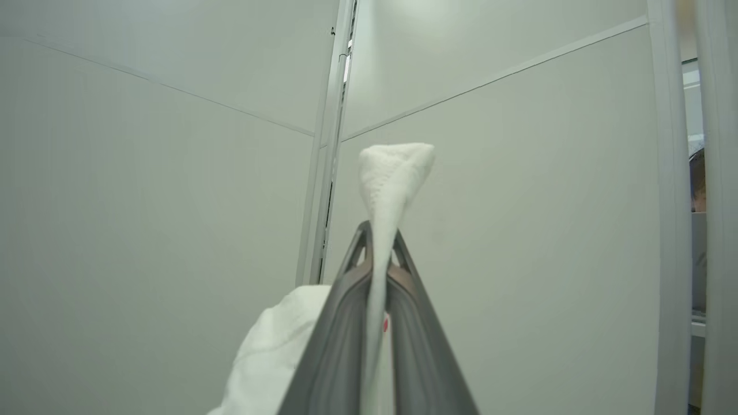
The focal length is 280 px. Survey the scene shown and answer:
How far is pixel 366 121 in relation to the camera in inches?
28.71

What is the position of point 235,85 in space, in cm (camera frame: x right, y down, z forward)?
(-33.3, -30.4, 72.0)

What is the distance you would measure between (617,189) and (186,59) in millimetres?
878

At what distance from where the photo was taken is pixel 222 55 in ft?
2.31

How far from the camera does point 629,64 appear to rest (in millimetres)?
383

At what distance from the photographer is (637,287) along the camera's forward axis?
1.106 feet

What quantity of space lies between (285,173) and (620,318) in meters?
0.72

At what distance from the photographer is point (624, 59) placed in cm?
38.9

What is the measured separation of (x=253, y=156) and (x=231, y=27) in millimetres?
327

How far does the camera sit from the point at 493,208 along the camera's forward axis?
1.568ft

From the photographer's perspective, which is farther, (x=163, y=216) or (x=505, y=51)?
(x=163, y=216)

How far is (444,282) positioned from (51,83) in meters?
0.84

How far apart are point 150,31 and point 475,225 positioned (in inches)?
31.51

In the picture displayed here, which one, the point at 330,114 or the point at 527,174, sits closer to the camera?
the point at 527,174

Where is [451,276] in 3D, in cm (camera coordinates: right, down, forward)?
(15.1, 12.7, 50.5)

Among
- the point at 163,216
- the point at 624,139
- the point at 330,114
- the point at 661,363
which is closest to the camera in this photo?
the point at 661,363

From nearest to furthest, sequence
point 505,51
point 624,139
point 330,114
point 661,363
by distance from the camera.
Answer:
1. point 661,363
2. point 624,139
3. point 505,51
4. point 330,114

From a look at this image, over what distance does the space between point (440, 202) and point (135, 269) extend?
645 millimetres

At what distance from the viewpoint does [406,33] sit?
68.2cm

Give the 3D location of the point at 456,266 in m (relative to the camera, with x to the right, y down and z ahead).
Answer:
(0.160, 0.109, 0.503)

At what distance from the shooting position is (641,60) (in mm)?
375

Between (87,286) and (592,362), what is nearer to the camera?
(592,362)

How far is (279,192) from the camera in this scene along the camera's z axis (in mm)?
756
